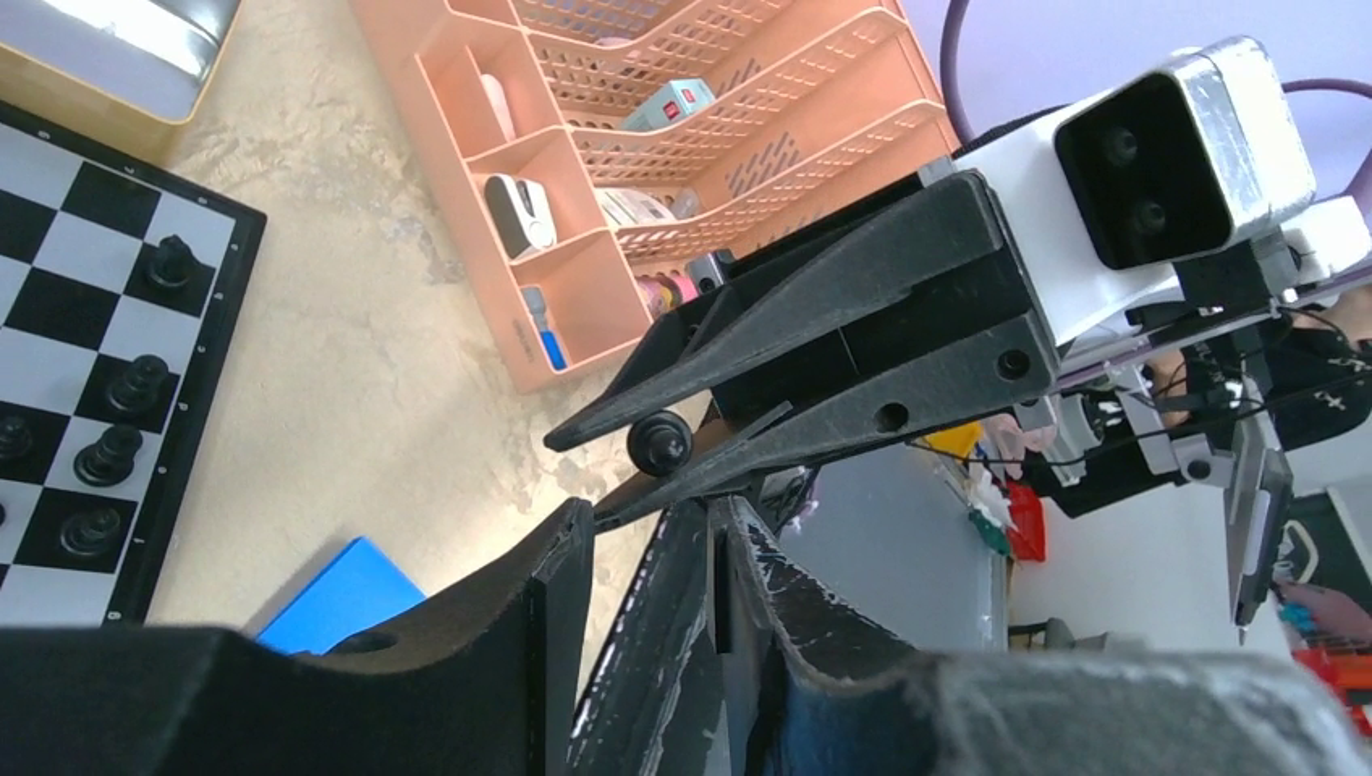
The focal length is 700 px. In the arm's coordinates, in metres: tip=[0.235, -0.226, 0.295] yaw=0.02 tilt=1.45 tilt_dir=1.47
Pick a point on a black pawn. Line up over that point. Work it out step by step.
Black pawn: pixel (102, 464)
Going straight down, the gripper lands at: (248, 686)
Gap right in the image ≈ -0.088 m
Gap up in the image ≈ 0.070 m
Image right, in the arm's axes = (cos(yaw), sin(yaw)) = (cos(0.02), sin(0.02)) = (1.000, 0.020)
Image up, in the arm's axes = (-sin(yaw), cos(yaw)) = (-0.020, 1.000)
Move = gap right × image right + gap up × image up = -0.088 × (1.000, 0.020) + 0.070 × (-0.020, 1.000) = (-0.089, 0.068) m
New position = tip + move = (0.235, -0.226) + (-0.089, 0.068) = (0.146, -0.158) m
Distance to move = √((-0.089)² + 0.068²) = 0.112 m
Lined up before moving (within 0.02 m)? 0.112 ≥ 0.02, so no
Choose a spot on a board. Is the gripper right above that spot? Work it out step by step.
Board: pixel (93, 206)
Going straight down, the gripper lands at: (248, 686)
Gap right in the image ≈ -0.136 m
Gap up in the image ≈ 0.192 m
Image right, in the arm's axes = (cos(yaw), sin(yaw)) = (cos(0.02), sin(0.02)) = (1.000, 0.020)
Image up, in the arm's axes = (-sin(yaw), cos(yaw)) = (-0.020, 1.000)
Move = gap right × image right + gap up × image up = -0.136 × (1.000, 0.020) + 0.192 × (-0.020, 1.000) = (-0.140, 0.189) m
New position = tip + move = (0.235, -0.226) + (-0.140, 0.189) = (0.095, -0.037) m
Distance to move = √((-0.140)² + 0.189²) = 0.235 m
Lined up (within 0.02 m)? 0.235 ≥ 0.02, so no
